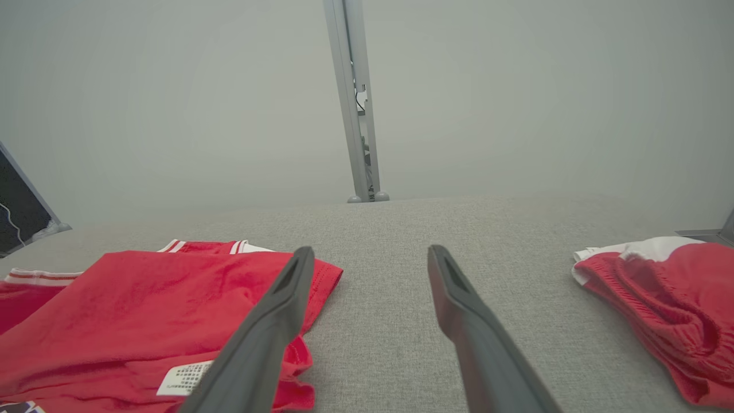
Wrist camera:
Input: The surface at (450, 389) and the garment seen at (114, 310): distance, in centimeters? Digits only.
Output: 27.8
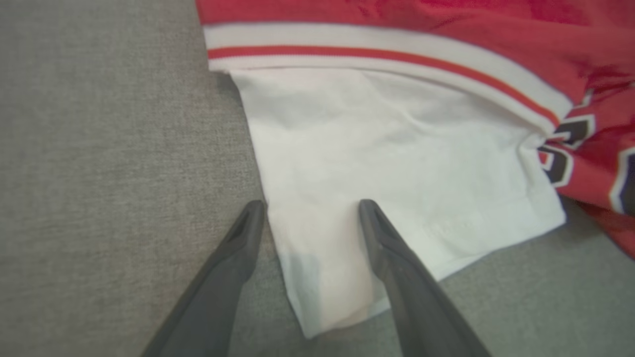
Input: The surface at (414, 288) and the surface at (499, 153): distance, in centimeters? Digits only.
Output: 9.4
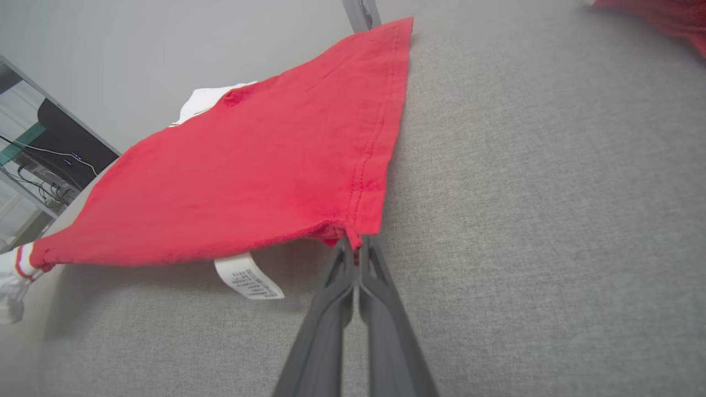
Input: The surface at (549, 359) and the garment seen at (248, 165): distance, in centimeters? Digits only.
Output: 22.1
